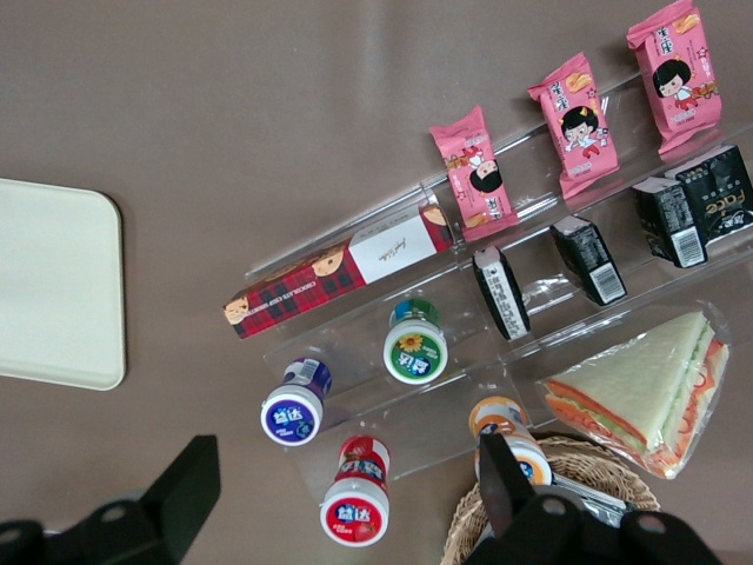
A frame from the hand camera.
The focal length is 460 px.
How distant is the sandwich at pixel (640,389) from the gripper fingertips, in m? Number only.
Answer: 0.265
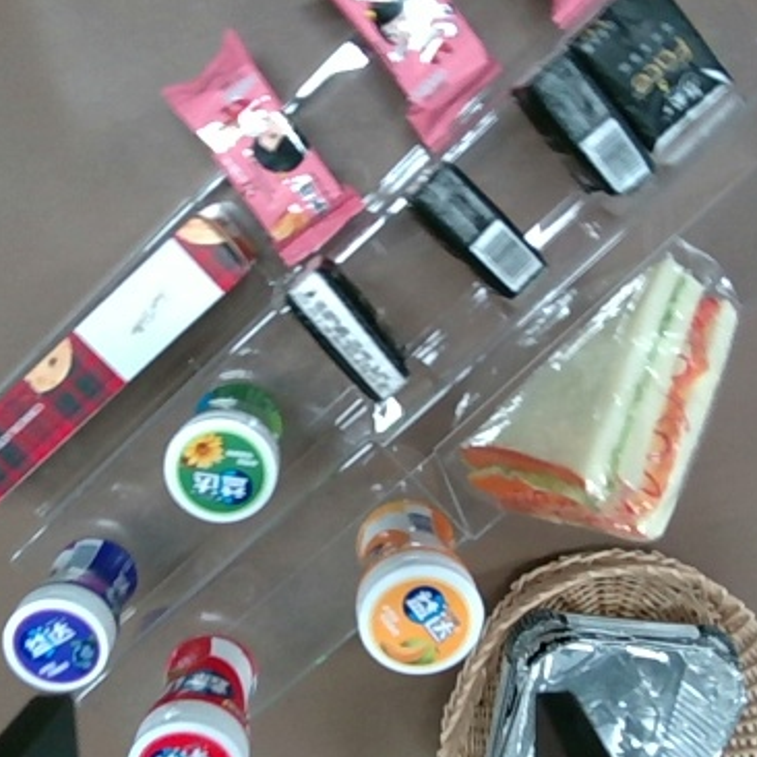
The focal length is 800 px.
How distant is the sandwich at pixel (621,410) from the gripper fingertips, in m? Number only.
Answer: 0.213
